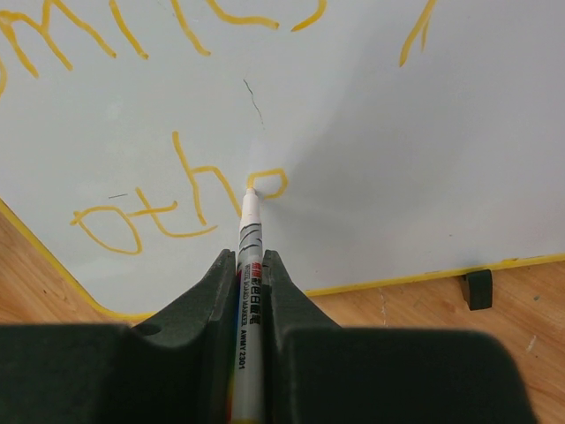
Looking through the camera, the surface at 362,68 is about 154 mm away.
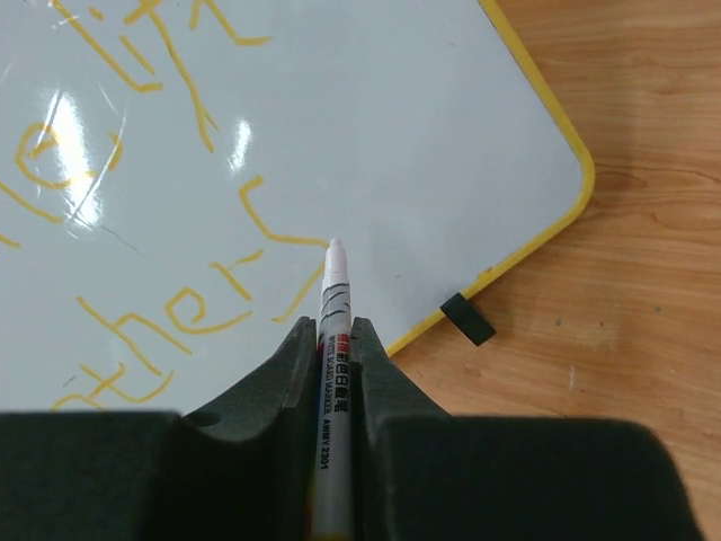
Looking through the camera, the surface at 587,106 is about 276 mm away.
